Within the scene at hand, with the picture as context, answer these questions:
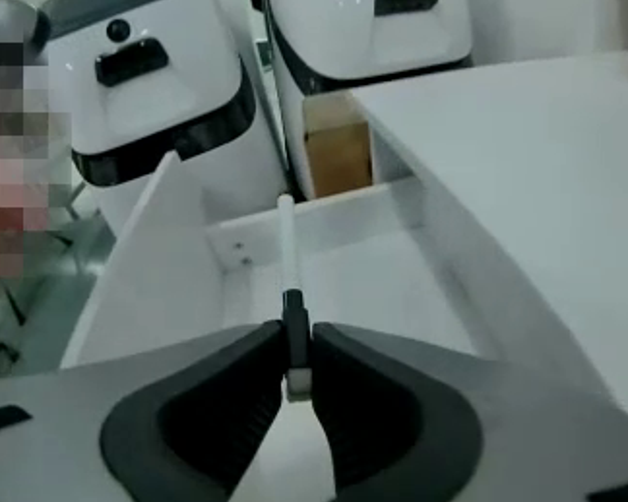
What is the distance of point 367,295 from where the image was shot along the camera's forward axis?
35.9 centimetres

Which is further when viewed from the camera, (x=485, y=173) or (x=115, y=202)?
(x=115, y=202)

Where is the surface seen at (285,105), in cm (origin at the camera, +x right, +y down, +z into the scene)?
(-8.2, -43.1, 79.1)

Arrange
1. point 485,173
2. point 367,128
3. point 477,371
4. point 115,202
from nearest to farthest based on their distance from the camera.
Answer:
point 477,371, point 485,173, point 367,128, point 115,202

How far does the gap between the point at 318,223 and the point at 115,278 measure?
0.850ft

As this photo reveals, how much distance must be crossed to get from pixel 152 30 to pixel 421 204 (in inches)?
26.30

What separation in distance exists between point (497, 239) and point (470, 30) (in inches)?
33.40

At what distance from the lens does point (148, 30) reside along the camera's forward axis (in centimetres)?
46.5

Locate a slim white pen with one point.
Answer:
(287,251)

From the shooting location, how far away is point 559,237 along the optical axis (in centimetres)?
12.6

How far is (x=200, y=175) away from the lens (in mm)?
764

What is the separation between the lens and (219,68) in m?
0.615

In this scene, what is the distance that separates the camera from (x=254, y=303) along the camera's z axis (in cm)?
36.6

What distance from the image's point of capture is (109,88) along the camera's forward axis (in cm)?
52.5

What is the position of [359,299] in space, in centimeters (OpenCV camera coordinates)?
(5.4, 5.9, 35.7)

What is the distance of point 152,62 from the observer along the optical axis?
1.700 feet

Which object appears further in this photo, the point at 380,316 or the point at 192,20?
the point at 192,20

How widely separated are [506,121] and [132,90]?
0.747 metres
